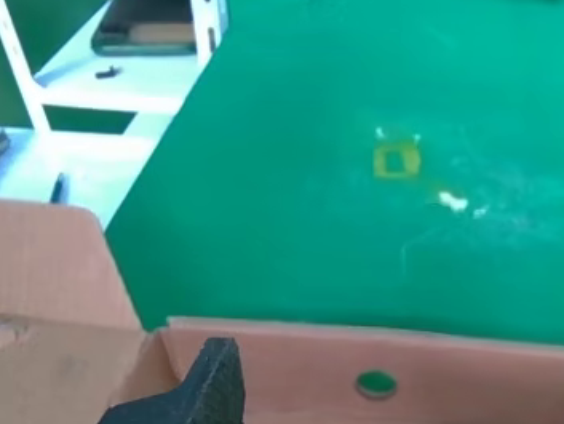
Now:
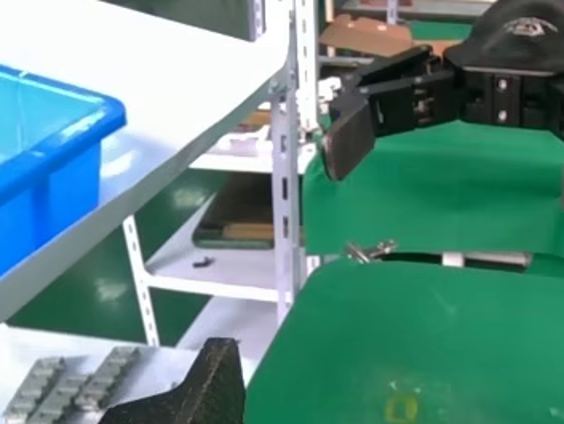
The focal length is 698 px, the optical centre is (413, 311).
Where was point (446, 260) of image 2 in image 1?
hidden
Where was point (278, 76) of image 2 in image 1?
out of view
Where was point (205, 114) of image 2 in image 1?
out of view
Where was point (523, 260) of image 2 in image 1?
hidden
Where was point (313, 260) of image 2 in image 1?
hidden
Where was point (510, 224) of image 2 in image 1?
out of view
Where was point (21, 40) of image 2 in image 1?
out of view
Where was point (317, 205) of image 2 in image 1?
out of view
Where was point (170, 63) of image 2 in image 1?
out of view
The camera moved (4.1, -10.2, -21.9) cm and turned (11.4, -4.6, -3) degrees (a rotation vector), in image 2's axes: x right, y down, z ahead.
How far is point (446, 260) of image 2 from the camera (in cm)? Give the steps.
Match in image 1: hidden, so can't triangulate
Depth by eye ≈ 146.9 cm
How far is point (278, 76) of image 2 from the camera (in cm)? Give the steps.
Match in image 1: out of view, so can't triangulate
Depth by eye ≈ 67.4 cm
